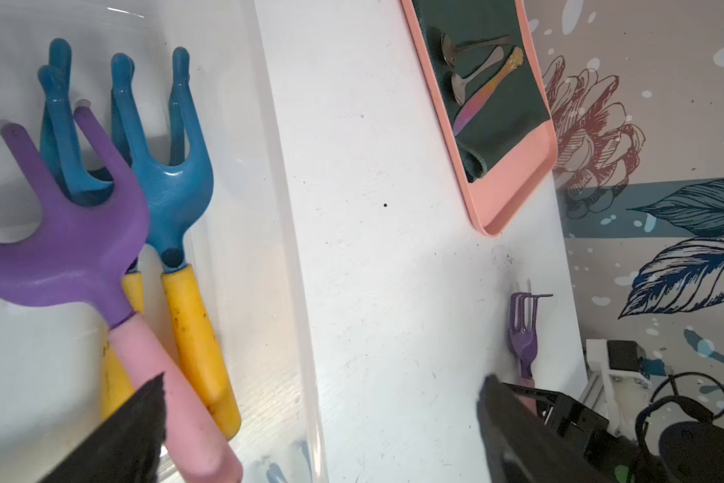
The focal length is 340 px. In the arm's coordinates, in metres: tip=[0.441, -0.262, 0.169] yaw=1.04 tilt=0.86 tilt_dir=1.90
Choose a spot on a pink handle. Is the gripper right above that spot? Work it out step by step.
Pink handle: pixel (211, 468)
Going straight down, the gripper lands at: (192, 320)
Error right in the picture ≈ 0.004 m
Error up in the picture ≈ -0.060 m
Picture right, in the arm's axes = (cos(yaw), sin(yaw)) = (cos(1.04), sin(1.04)) = (0.506, 0.862)
Picture up, in the arm's axes = (-sin(yaw), cos(yaw)) = (-0.862, 0.506)
Move = error right × picture right + error up × picture up = 0.004 × (0.506, 0.862) + (-0.060) × (-0.862, 0.506) = (0.054, -0.027) m
Target = tip + move = (0.441, -0.262) + (0.054, -0.027) = (0.495, -0.289) m
Length of the move = √(0.054² + (-0.027)²) = 0.060 m
Lined up (within 0.02 m)? 0.060 ≥ 0.02, so no
